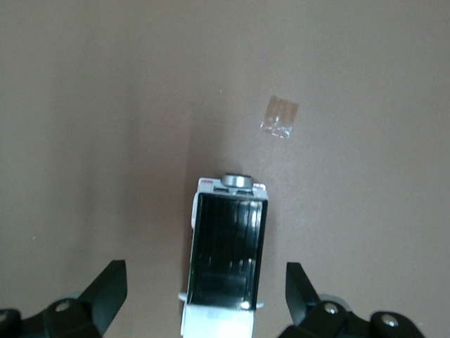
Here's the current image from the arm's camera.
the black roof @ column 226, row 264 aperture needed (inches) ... 1.7
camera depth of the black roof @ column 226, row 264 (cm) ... 17.0
